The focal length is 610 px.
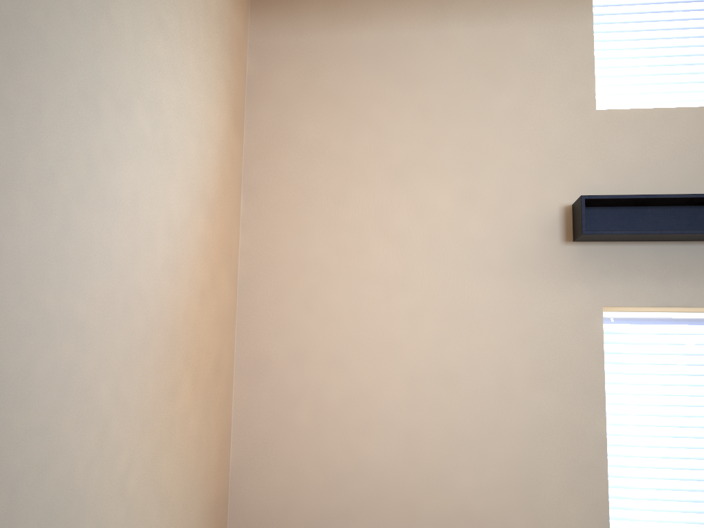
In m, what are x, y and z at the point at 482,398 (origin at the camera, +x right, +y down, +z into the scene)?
(0.73, 0.66, 3.39)

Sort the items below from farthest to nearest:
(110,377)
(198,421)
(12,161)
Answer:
(198,421) → (110,377) → (12,161)

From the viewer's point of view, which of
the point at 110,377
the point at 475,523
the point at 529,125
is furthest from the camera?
the point at 529,125

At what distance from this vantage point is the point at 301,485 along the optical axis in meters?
3.45

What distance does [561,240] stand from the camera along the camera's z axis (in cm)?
345

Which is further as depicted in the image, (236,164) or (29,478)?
(236,164)

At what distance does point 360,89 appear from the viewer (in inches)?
146

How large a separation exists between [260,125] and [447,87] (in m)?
1.16

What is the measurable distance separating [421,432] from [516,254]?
1.14m

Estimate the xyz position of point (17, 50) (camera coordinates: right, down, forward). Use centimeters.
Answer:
(-93, -63, 169)

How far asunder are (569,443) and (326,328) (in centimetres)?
148

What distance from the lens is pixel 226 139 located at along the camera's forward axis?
135 inches

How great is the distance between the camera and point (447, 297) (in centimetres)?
349

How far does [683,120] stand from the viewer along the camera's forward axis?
11.3ft

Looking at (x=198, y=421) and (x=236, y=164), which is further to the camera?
(x=236, y=164)

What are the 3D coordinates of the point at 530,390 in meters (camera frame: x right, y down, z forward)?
(0.99, 0.61, 3.37)

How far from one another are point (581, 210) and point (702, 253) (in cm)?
74

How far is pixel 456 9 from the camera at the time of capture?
370 cm

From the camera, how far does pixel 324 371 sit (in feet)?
11.5

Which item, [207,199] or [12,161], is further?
[207,199]

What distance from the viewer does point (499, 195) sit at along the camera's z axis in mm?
3524

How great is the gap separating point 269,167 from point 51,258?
2018 millimetres

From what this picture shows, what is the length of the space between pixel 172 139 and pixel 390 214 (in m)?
1.37
